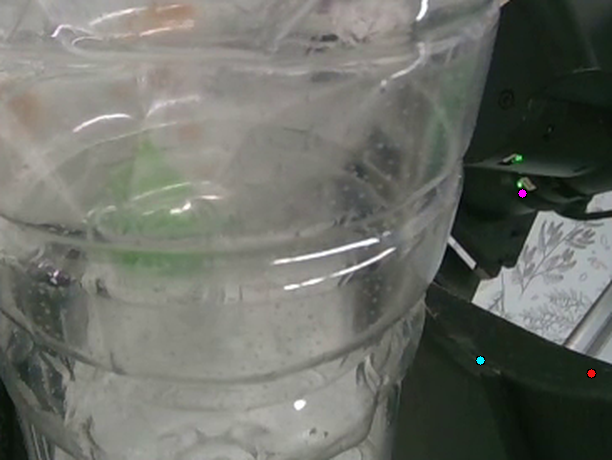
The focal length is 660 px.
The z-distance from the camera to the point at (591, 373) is 79 mm.
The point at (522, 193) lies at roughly 316 mm from the camera.
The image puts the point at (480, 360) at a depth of 83 mm.
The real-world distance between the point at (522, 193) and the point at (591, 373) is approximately 249 mm.
